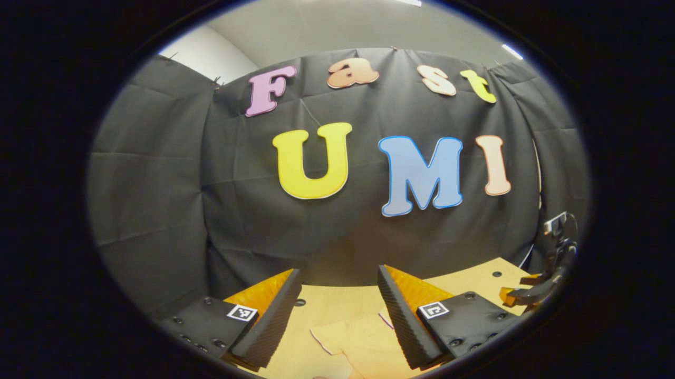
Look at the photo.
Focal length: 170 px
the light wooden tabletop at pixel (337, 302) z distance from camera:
51 centimetres
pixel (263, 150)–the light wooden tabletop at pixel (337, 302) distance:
85 centimetres
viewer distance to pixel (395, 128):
66 centimetres
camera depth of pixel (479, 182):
57 centimetres
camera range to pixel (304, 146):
73 centimetres
